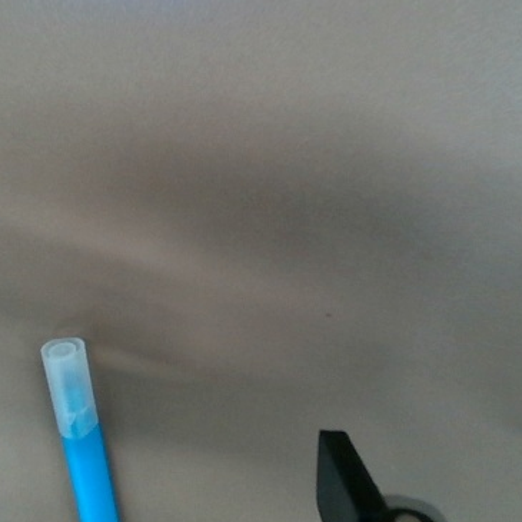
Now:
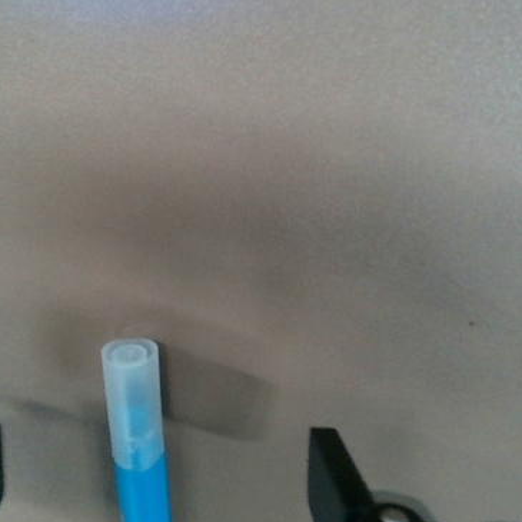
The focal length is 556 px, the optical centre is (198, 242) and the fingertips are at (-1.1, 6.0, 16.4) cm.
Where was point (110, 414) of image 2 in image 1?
[52, 395]
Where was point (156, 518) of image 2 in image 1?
[96, 474]
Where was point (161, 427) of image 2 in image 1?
[94, 403]
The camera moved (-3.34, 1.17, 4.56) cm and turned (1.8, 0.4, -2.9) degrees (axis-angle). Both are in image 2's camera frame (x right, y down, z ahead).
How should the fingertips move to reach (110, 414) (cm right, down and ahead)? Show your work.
Same point in image 1: (52, 395)
Lens distortion: small
Corrected for the turn = (52, 395) rotated by (-1.8, -0.4, 2.9) degrees = (38, 406)
Shift in x = 38 - 110 = -72 px
Pixels from centre = 38 - 198 = -160 px
Depth = (focal length * move right - pixels from centre * move ahead) / shift = (556 * (-3.34) - (-160) * 4.56) / (-72) = (-1857.04 - (-729.6)) / (-72) = -1127.44 / (-72) = 15.7 cm
Right of the camera = (x - centre x) * depth / focal length = (110 - 198) * 15.7 / 556 = -2.5 cm
Down from the camera = (y - centre y) * depth / focal length = (414 - 242) * 15.7 / 556 = 4.9 cm
Offset = (right, down, depth) - fingertips = (-2.5, 4.9, 15.7) - (-1.1, 6.0, 16.4) = (-1.4, -1.1, -0.7) cm
Would the fingertips close on that exact spot? maybe
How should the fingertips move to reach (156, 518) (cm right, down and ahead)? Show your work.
Same point in image 1: (96, 474)
Lens distortion: small
Corrected for the turn = (96, 474) rotated by (-1.8, -0.4, 2.9) degrees = (78, 489)
Shift in x = 78 - 156 = -78 px
Pixels from centre = 78 - 198 = -120 px
Depth = (focal length * move right - pixels from centre * move ahead) / shift = (556 * (-3.34) - (-120) * 4.56) / (-78) = (-1857.04 - (-547.2)) / (-78) = -1309.84 / (-78) = 16.8 cm
Right of the camera = (x - centre x) * depth / focal length = (156 - 198) * 16.8 / 556 = -1.3 cm
Down from the camera = (y - centre y) * depth / focal length = (518 - 242) * 16.8 / 556 = 8.3 cm
Offset = (right, down, depth) - fingertips = (-1.3, 8.3, 16.8) - (-1.1, 6.0, 16.4) = (-0.2, 2.3, 0.4) cm
Would the fingertips close on that exact spot? no
